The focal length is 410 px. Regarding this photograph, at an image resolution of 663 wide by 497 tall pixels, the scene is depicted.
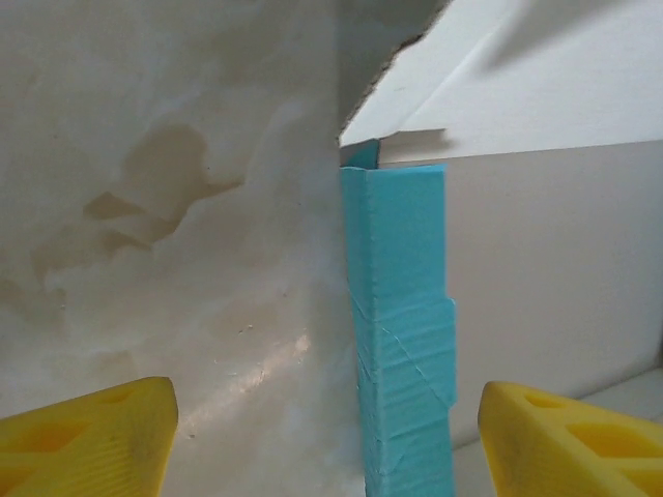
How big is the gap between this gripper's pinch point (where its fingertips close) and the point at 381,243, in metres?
0.05

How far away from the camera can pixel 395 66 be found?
2.92 inches

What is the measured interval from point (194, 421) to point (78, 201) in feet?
0.26

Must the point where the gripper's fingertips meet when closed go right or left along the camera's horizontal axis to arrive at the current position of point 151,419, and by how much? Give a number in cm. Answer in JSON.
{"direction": "left", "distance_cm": 3.6}

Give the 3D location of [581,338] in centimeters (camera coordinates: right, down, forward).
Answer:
(12.9, 4.3, 20.3)

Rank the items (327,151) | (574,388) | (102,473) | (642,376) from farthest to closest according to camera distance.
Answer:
1. (642,376)
2. (574,388)
3. (327,151)
4. (102,473)

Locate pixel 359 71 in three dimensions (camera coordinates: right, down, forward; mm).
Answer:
(12, -61, 138)

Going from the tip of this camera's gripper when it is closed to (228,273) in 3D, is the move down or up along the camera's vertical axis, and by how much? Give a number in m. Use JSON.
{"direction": "up", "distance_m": 0.027}

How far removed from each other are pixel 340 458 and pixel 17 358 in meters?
0.12

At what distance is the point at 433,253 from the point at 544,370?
0.12 m

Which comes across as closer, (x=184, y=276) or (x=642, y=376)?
(x=184, y=276)

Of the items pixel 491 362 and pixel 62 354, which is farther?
pixel 491 362

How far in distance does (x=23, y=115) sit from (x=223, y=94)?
2.09 inches

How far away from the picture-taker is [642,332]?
0.22m

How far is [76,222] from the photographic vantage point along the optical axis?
11.5 centimetres

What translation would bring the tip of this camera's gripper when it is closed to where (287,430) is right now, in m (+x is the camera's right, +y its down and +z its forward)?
(-0.015, 0.032, 0.057)

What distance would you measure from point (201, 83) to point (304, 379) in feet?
0.35

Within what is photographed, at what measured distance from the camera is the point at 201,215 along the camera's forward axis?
127 millimetres

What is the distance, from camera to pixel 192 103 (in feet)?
0.40

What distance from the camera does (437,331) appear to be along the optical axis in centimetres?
12.9

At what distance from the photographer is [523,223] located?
17.5cm

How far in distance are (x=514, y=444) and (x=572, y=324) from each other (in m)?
0.15

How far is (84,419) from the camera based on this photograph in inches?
2.78

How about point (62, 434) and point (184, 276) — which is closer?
point (62, 434)

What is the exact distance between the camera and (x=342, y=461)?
0.531 feet

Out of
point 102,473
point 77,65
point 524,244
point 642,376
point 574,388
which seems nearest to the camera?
point 102,473

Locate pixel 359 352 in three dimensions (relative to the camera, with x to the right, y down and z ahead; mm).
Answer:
(13, 36, 145)
